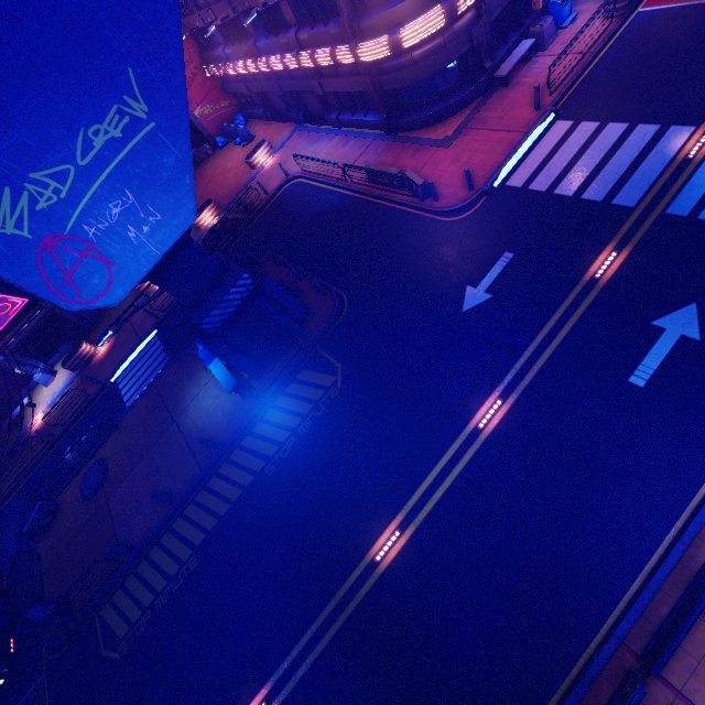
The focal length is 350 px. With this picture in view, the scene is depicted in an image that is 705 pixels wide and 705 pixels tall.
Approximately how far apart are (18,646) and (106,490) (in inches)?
280

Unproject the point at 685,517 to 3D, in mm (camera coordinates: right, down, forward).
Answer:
(7651, 3781, 8094)

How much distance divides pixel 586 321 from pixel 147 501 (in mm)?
19056

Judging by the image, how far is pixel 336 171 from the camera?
21375mm

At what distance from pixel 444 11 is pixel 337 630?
23.0 meters

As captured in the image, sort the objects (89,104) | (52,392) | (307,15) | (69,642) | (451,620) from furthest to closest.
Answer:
(52,392)
(307,15)
(69,642)
(451,620)
(89,104)

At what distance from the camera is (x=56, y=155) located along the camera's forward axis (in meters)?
7.29

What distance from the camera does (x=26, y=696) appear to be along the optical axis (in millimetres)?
14414

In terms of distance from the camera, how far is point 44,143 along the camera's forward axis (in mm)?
7102

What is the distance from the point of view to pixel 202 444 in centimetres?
1608

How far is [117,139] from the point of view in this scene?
7.77 metres

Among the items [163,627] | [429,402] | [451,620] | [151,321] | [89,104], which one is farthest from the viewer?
[151,321]

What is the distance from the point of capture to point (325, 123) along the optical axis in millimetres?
24797

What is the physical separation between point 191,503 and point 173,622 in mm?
4058

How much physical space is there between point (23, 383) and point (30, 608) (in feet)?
60.4

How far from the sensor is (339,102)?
2252cm

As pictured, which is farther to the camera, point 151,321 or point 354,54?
point 151,321

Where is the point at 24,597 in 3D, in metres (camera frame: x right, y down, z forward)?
(-15.98, 11.95, 17.19)

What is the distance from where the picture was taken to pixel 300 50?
64.8 feet

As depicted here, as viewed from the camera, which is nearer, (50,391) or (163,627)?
(163,627)

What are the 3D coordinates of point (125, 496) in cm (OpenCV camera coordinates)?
(-1090, 689, 1689)

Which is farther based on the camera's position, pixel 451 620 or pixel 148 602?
pixel 148 602

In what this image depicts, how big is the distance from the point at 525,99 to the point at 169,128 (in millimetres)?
16354
